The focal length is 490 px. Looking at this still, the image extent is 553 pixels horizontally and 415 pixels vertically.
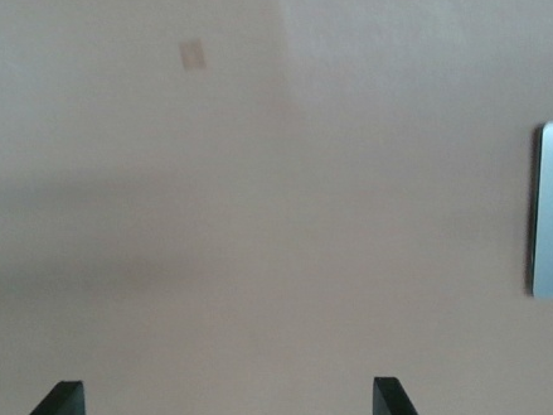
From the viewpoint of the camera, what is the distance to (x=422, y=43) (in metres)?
0.528

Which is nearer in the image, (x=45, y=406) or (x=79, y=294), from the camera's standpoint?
(x=45, y=406)

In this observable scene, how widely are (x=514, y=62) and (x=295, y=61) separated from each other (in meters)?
0.242

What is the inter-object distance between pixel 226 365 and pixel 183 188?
0.737 ft

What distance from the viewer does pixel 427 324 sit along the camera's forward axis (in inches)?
23.79

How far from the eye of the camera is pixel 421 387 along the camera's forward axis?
62.4 cm

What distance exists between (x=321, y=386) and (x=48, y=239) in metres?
0.374

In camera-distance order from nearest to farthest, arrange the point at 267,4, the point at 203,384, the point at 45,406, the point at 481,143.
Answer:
the point at 45,406 → the point at 267,4 → the point at 481,143 → the point at 203,384

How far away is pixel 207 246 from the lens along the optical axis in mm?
561

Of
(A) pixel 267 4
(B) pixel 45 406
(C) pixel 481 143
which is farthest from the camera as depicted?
(C) pixel 481 143

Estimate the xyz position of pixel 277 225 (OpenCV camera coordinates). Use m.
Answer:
(0.001, 0.020, 0.562)

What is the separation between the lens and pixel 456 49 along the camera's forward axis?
0.532m

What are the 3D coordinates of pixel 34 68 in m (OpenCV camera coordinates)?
(-0.255, -0.146, 0.503)

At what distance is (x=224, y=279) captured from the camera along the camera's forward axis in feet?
1.876

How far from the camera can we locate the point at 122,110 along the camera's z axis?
1.706 ft

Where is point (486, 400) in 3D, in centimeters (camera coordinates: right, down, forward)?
(27.1, 24.9, 63.5)

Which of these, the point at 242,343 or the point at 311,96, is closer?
the point at 311,96

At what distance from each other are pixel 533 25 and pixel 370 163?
0.228 meters

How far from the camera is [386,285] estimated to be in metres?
0.589

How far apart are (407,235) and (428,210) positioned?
38 millimetres

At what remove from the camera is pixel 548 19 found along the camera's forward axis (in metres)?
0.532

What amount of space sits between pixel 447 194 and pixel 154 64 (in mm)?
359

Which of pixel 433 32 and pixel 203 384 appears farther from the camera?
pixel 203 384
